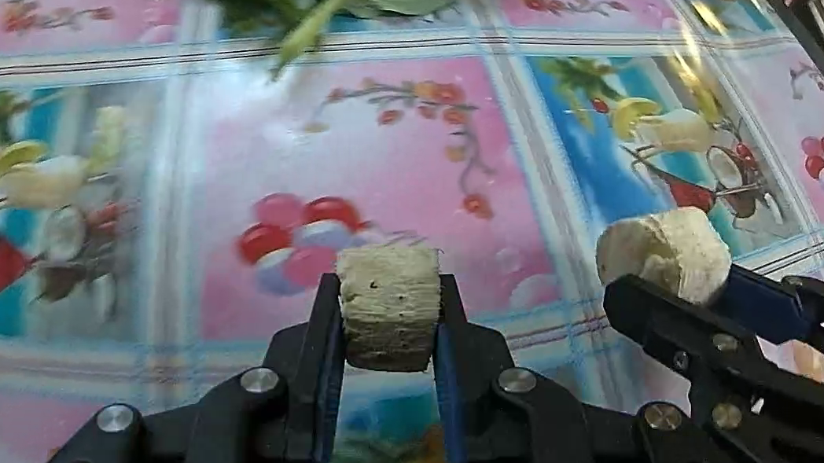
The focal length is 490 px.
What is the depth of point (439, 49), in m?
0.222
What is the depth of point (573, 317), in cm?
15.4
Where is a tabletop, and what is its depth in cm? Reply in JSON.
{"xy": [394, 135], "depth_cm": 19.3}
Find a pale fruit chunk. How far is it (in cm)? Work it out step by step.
Pixel: (390, 308)
Endpoints: (340, 302), (440, 302)
Size in the image = 440 − 340 = 100 px
True size ≈ 2.3 cm
Distance = focal length × true size / size in the image = 490 × 2.3 / 100 = 11.3 cm
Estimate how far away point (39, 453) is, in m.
0.110
